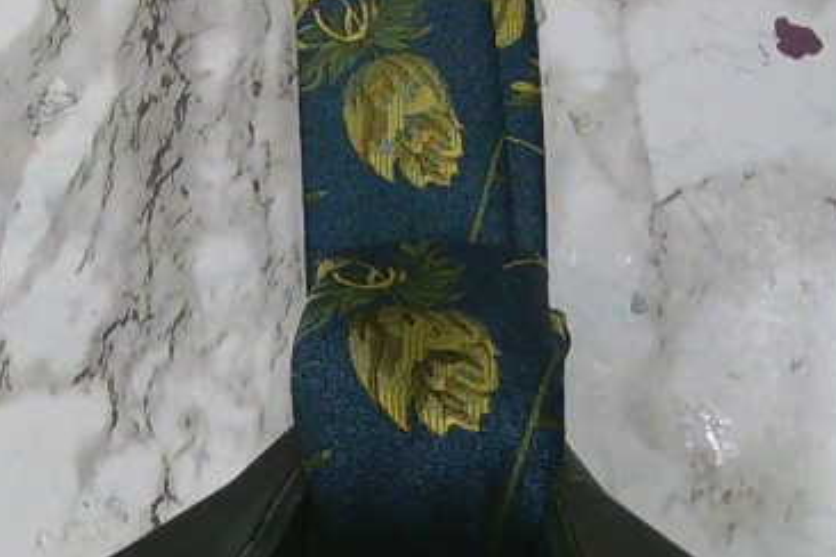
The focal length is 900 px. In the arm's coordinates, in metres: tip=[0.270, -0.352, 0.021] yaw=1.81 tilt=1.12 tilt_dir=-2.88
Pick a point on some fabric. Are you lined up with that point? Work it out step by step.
Fabric: pixel (432, 345)
Going straight down, the gripper lands at: (433, 445)
Gap right in the image ≈ 0.003 m
Gap up in the image ≈ 0.009 m
Image right, in the arm's axes = (cos(yaw), sin(yaw)) = (cos(1.81), sin(1.81)) = (-0.237, 0.972)
Image up, in the arm's axes = (-sin(yaw), cos(yaw)) = (-0.972, -0.237)
Move = gap right × image right + gap up × image up = 0.003 × (-0.237, 0.972) + 0.009 × (-0.972, -0.237) = (-0.009, 0.001) m
New position = tip + move = (0.270, -0.352) + (-0.009, 0.001) = (0.261, -0.351) m
Distance to move = √((-0.009)² + 0.001²) = 0.009 m
Lined up (within 0.02 m)? 0.009 < 0.02, so yes
